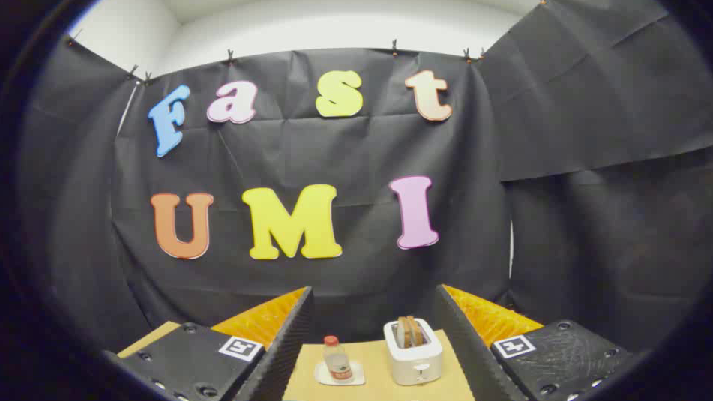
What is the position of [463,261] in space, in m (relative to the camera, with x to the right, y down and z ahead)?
(0.421, 0.287, 0.874)

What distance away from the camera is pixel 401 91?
0.97 meters

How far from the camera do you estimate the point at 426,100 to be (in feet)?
3.14

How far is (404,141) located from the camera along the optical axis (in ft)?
3.09

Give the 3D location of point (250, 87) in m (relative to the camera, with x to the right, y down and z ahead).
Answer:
(-0.480, -0.551, 0.872)

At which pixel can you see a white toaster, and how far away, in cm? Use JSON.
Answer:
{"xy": [414, 351], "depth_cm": 44.8}

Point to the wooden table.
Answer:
(369,398)

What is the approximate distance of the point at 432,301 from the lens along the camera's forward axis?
2.880 ft

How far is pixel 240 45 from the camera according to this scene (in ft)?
2.97

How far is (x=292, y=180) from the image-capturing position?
881 millimetres

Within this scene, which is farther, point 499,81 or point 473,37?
point 473,37

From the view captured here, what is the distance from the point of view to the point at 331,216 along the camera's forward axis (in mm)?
893

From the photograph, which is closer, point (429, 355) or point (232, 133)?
point (429, 355)

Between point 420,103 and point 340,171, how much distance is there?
494 mm

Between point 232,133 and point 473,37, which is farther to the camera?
point 473,37

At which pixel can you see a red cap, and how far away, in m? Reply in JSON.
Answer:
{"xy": [331, 341], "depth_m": 0.461}

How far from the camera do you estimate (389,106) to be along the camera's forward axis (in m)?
0.95

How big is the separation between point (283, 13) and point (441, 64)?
3.277 feet

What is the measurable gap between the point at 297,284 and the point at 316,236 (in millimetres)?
230

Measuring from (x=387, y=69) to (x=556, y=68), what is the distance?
76.7 cm
